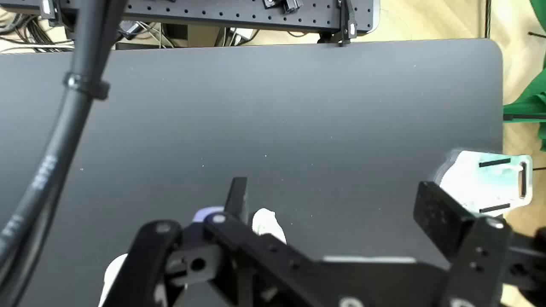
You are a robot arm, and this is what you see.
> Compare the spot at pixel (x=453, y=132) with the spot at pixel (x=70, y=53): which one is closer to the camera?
spot at pixel (x=70, y=53)
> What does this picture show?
It shows a robot's black gripper over a dark grey surface, with a few white objects partly in view and cables in the background.
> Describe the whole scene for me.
A dark grey, flat surface with rounded corners fills most of the view, with black gripper parts and a thick black cable in front of it. A few white objects are partly hidden near the gripper, and a pale piece with dark slots sits at the right edge of the surface. Behind it are a perforated dark metal plate, some loose cables, a light wood-toned surface and something green.
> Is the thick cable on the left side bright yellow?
No, the thick cable on the left is black.
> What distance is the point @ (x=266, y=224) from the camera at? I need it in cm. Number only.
60.4
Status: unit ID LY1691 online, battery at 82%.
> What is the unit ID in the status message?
LY1691
